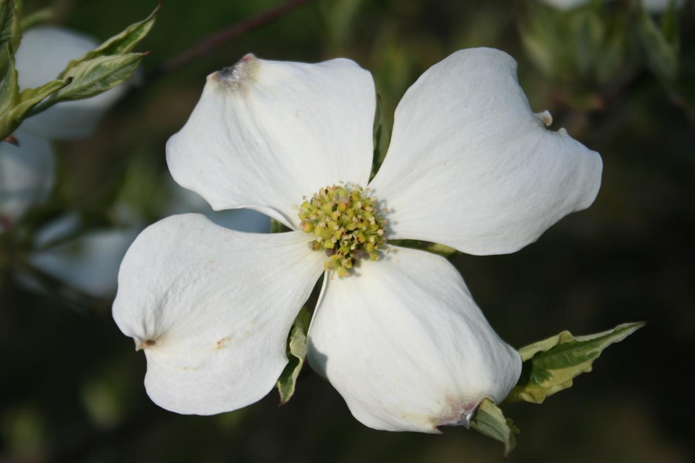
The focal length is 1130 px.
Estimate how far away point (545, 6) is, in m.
0.247
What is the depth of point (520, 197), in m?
0.182
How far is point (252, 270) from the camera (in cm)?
18.8
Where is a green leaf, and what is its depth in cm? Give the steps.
Pixel: (561, 361)
Endpoints: (506, 400), (643, 322)
Span in pixels = sqrt((643 - 506)^2 + (400 - 322)^2) = 158 px
Actual span: about 2.5 cm
Distance from the camera = focal length * actual span / span in pixels = 1130 * 2.5 / 158 = 17.9 cm
